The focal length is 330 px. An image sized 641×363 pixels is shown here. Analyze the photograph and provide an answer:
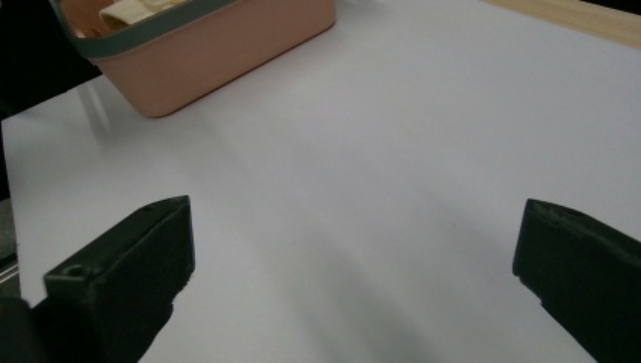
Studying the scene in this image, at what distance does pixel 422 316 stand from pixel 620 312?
130 millimetres

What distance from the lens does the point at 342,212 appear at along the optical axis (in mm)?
229

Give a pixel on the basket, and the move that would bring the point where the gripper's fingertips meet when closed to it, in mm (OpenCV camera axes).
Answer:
(219, 52), offset (-105, -131, 202)

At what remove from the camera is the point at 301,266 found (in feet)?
0.688

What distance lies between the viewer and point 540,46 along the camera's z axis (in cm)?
30.4

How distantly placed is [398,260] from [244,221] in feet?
0.365

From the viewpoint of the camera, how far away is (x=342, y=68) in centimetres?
33.1

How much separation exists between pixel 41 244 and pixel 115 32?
175 mm

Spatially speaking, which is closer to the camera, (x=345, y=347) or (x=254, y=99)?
(x=345, y=347)

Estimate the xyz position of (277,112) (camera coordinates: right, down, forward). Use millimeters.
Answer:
(-40, -64, 306)

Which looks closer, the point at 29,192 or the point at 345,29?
the point at 29,192

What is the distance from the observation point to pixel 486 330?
0.560 feet

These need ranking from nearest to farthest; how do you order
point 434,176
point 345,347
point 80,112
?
point 345,347 → point 434,176 → point 80,112

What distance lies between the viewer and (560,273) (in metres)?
0.071

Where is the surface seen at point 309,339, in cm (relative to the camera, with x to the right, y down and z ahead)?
(-0.6, 8.8, 18.3)

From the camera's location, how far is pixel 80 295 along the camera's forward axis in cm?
5.3

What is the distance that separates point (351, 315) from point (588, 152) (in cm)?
19.7

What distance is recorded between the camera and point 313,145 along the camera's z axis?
0.894 feet
